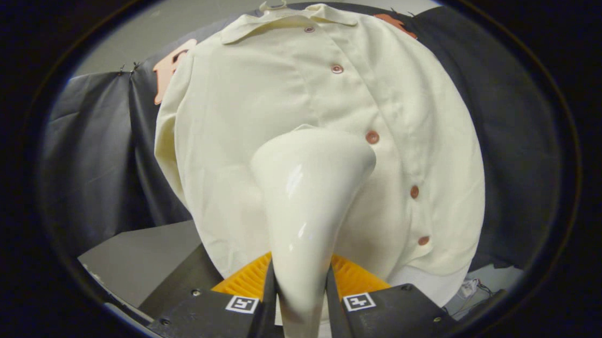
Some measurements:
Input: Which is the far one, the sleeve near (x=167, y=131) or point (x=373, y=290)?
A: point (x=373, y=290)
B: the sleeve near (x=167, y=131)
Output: B
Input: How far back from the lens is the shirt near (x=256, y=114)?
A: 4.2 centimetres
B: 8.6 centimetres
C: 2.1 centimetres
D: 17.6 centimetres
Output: D
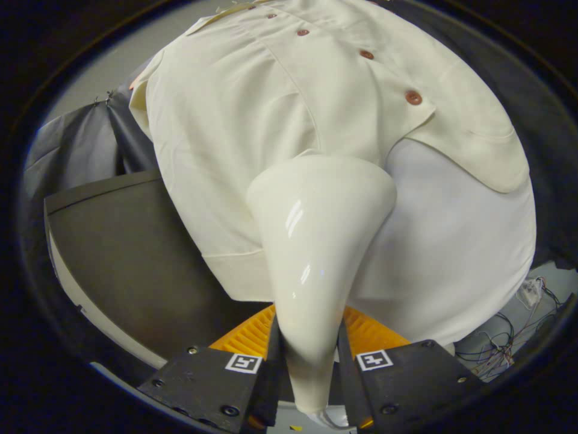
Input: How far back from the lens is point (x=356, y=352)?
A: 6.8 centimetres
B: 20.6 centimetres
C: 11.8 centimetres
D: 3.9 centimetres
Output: A
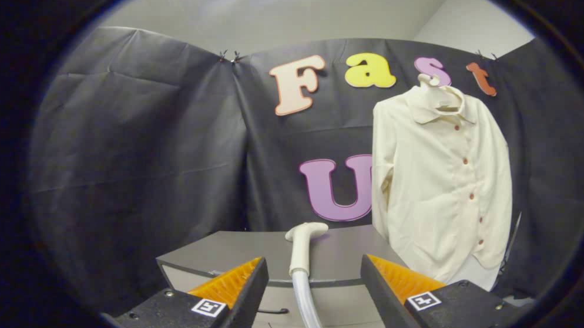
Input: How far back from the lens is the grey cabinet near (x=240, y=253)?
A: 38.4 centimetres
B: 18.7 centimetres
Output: A
